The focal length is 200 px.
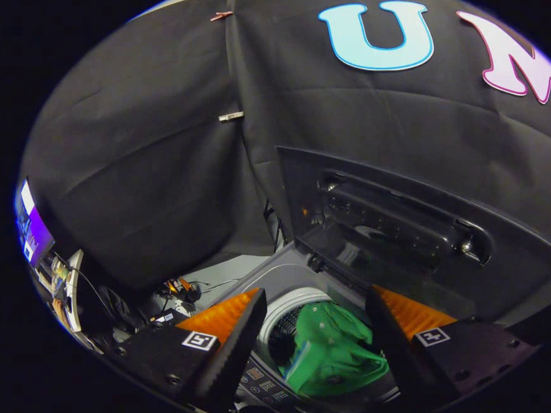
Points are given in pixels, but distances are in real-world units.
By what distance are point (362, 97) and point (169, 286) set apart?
143.9 cm

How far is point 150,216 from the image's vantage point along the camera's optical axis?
872mm

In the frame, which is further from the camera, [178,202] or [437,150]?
[178,202]

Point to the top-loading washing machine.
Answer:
[281,280]

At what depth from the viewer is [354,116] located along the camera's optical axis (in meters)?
0.508

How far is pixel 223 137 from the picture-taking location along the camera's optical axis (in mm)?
896

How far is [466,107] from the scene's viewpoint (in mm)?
246

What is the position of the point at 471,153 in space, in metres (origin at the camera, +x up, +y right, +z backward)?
(0.150, 0.449, -0.296)

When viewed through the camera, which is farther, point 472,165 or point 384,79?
point 384,79

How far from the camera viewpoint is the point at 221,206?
3.510 feet

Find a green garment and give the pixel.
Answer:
[332,350]

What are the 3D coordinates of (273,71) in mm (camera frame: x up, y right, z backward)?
(586, -44, -614)

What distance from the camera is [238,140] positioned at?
937 mm

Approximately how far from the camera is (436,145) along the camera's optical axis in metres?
0.367

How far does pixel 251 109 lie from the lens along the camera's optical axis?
0.797 meters

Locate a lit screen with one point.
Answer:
(32, 227)

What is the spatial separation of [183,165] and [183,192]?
0.147m

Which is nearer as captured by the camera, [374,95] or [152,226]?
[374,95]

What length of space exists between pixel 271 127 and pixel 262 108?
0.105m

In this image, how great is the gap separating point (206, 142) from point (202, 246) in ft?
2.168
